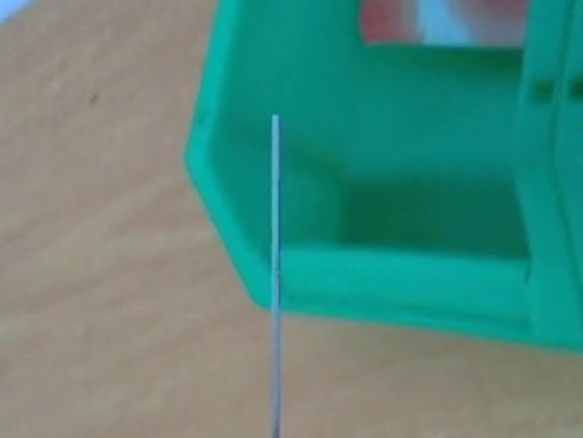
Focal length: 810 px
If I'm looking through this camera, how far away is pixel x=422, y=224? -> Pixel x=422, y=224 lies at roughly 11.4 inches from the camera.
Checking: how far is pixel x=148, y=283 from pixel x=344, y=297? -> Straight-line distance, pixel x=148, y=283 to pixel x=344, y=297: 5.3 inches.
Taking depth into account, what's the distance between pixel x=187, y=62 and pixel x=387, y=179? -> The segment joining pixel x=187, y=62 and pixel x=387, y=179 has a length of 5.4 inches.
Can you estimate how far pixel x=385, y=285 is from pixel x=422, y=224? -> A straight line from pixel x=422, y=224 to pixel x=385, y=285 would be 1.8 inches long.
Which sits further from the lens, pixel x=148, y=283 or pixel x=344, y=297? -> For pixel x=344, y=297 versus pixel x=148, y=283, the deeper object is pixel x=148, y=283.
